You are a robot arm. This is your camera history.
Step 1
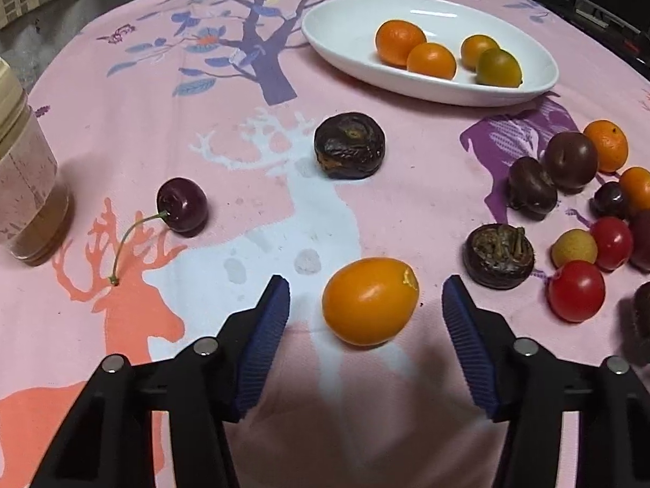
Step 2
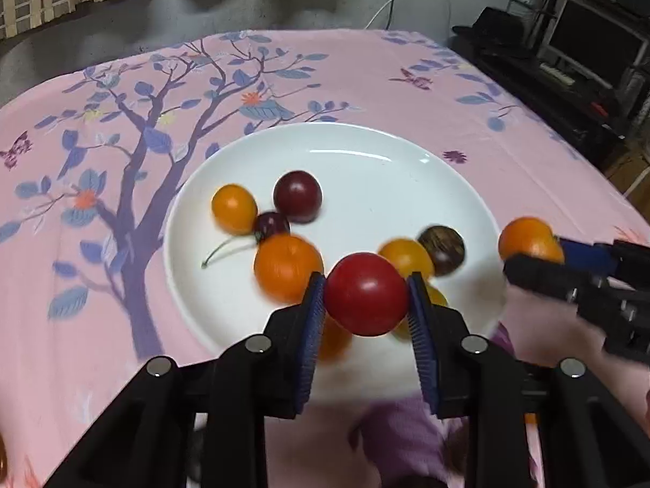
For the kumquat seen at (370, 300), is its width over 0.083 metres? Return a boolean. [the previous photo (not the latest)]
False

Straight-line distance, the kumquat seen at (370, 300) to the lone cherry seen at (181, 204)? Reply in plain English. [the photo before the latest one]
About 0.106 metres, straight-line.

